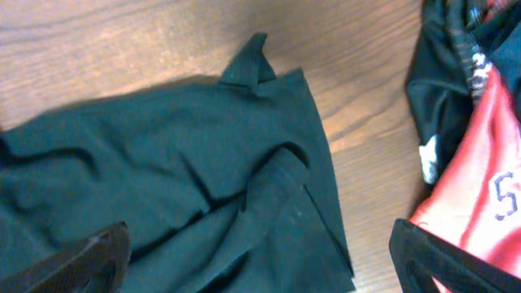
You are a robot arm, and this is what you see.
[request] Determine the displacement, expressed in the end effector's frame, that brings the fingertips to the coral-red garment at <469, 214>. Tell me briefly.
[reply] Shift 0.198 meters right, 0.090 meters down and 0.127 meters forward.
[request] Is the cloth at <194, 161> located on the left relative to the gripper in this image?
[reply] yes
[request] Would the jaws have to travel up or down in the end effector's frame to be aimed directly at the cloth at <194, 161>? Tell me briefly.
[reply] It's down in the gripper's frame.
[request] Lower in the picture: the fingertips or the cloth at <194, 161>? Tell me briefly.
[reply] The fingertips are lower in the picture.
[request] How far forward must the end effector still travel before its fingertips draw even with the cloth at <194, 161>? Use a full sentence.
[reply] Depth-wise, along the approach, the cloth at <194, 161> lies in front of the fingers by 0.160 meters.
